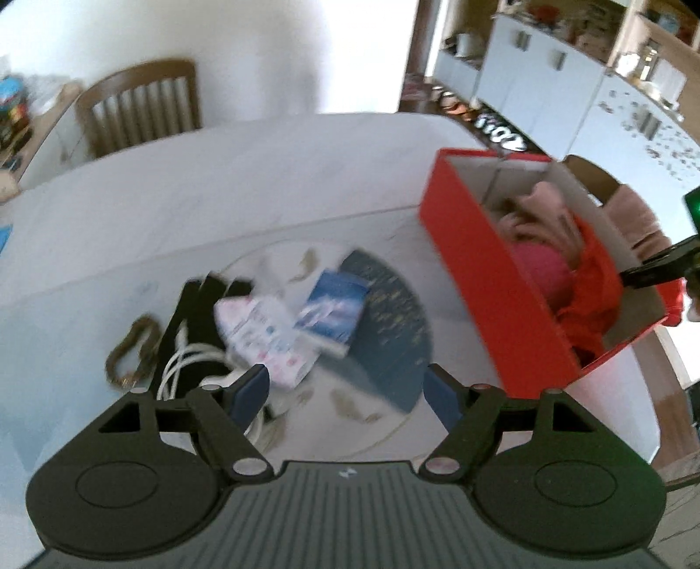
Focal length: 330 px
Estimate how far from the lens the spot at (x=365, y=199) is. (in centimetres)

43.4

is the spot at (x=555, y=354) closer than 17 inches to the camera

Yep.

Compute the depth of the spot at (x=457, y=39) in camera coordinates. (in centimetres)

213.0

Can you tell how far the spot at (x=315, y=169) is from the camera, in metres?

0.463

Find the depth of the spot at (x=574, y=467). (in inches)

1.9

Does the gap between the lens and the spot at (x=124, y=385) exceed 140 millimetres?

Yep.

